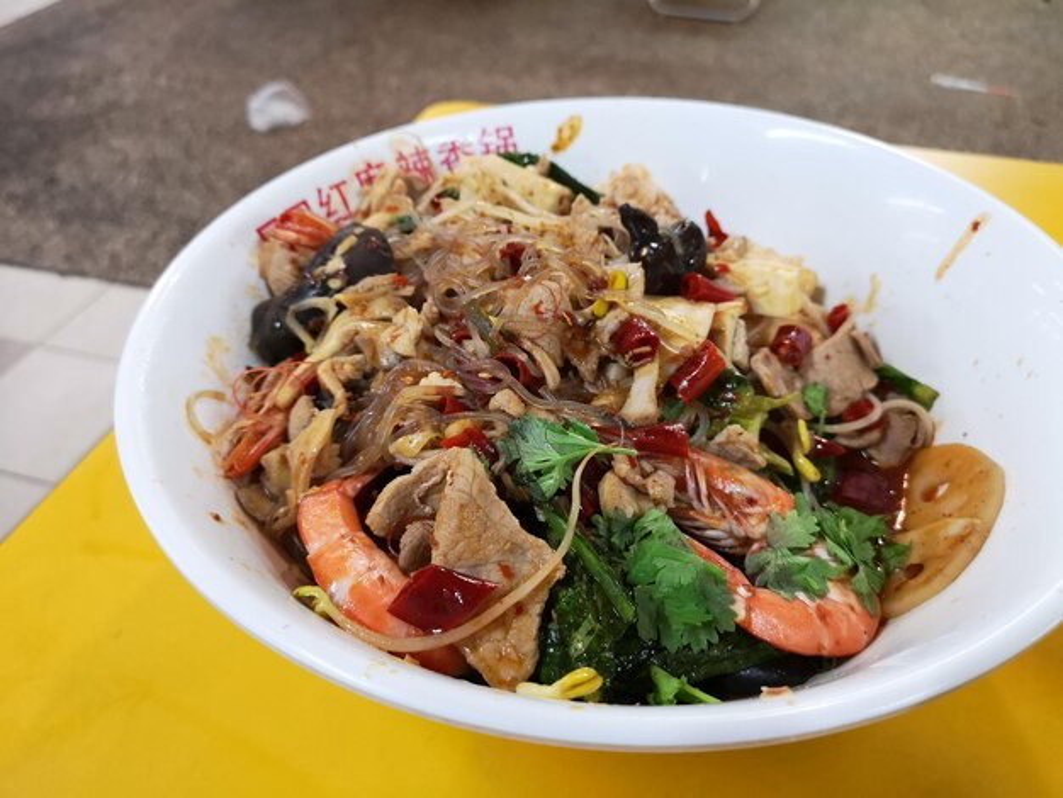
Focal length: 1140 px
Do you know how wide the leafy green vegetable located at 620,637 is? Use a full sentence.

The span of the leafy green vegetable located at 620,637 from edge to edge is 1.7 inches.

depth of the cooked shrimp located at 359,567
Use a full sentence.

In camera coordinates, the cooked shrimp located at 359,567 has a depth of 10.8 inches.

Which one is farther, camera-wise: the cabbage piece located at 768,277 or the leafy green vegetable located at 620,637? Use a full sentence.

As for the cabbage piece located at 768,277 and the leafy green vegetable located at 620,637, the farther away is the cabbage piece.

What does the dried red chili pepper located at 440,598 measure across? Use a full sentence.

The dried red chili pepper located at 440,598 is approximately 0.6 inches in width.

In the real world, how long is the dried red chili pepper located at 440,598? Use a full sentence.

In the real world, the longest dimension of the dried red chili pepper located at 440,598 is about 1.0 inches.

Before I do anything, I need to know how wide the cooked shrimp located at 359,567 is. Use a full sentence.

The true width of the cooked shrimp located at 359,567 is 0.6 inches.

